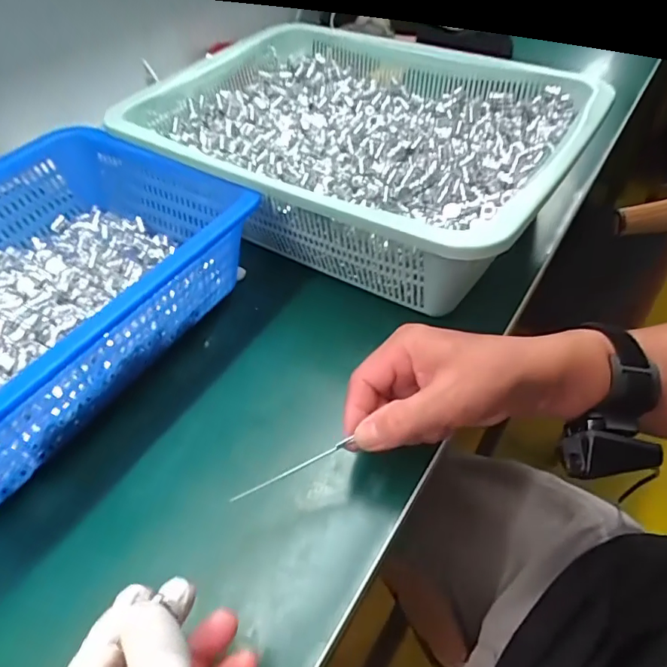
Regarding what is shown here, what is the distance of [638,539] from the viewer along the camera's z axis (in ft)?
1.61

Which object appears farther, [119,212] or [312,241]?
[119,212]

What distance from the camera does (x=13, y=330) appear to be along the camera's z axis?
378 millimetres

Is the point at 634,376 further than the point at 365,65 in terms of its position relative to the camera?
No

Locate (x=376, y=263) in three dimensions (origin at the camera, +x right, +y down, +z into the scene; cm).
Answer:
(3.7, -5.9, 42.9)

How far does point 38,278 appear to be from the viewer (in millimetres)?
448

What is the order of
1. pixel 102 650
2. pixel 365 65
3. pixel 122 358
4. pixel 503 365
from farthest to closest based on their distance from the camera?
pixel 365 65
pixel 122 358
pixel 503 365
pixel 102 650

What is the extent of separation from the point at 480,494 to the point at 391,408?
277mm

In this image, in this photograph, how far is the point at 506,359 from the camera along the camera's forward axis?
324mm

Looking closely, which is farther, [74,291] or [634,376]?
[74,291]

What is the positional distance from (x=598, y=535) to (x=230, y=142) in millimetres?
557

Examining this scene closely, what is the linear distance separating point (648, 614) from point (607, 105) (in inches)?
17.63

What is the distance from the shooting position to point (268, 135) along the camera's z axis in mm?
574

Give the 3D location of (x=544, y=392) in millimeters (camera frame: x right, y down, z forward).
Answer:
(139, 39, 334)

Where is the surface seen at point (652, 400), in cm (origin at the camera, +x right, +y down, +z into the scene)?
(21.4, 4.5, 33.9)

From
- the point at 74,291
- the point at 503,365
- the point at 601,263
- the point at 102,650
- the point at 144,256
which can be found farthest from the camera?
the point at 601,263

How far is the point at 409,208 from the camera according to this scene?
0.46m

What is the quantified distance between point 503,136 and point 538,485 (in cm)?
35.1

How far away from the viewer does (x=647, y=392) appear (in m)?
0.34

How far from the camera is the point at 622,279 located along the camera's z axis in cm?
114.3

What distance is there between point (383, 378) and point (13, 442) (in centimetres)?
24.4

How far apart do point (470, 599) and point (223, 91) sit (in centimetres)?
63.3

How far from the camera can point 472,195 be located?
0.42 metres
